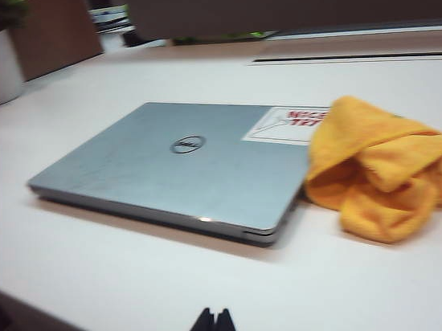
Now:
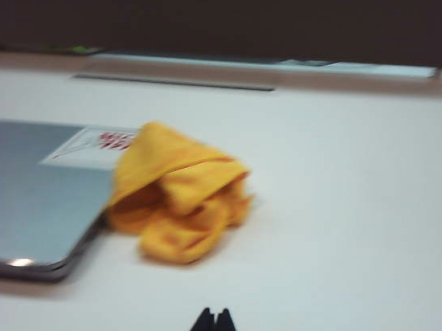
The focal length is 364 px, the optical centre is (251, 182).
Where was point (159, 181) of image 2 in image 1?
[358, 156]
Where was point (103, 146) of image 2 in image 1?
[293, 123]
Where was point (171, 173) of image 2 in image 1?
[371, 147]
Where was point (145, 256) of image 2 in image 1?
[344, 231]
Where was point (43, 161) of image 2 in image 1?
[244, 139]
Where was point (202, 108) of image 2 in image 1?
[386, 80]
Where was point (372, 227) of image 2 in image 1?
out of view
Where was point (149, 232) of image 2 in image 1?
[347, 207]
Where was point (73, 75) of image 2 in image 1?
[252, 59]
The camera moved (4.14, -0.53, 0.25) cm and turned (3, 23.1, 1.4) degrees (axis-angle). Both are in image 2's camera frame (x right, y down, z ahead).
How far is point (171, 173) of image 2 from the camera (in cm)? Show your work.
In image 1: (371, 147)
Lens distortion: small
With the camera's turn undone = (371, 147) rotated by (-3, -23.1, -1.4) degrees = (219, 167)
Shift in x = 219 − 171 = 48 px
Pixels from centre = 219 − 251 = -32 px
Depth = (focal length × move right − pixels from centre × move ahead) ÷ shift = (364 × 4.14 − (-32) × 0.25) ÷ 48 = (1506.96 − (-8)) ÷ 48 = 1514.96 ÷ 48 = 31.6 cm
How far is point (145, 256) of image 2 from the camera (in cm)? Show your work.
In image 1: (344, 231)
Lens distortion: small
With the camera's turn undone = (344, 231) rotated by (-3, -23.1, -1.4) degrees = (196, 249)
Shift in x = 196 − 145 = 51 px
Pixels from centre = 196 − 251 = -55 px
Depth = (focal length × move right − pixels from centre × move ahead) ÷ shift = (364 × 4.14 − (-55) × 0.25) ÷ 51 = (1506.96 − (-13.75)) ÷ 51 = 1520.71 ÷ 51 = 29.8 cm
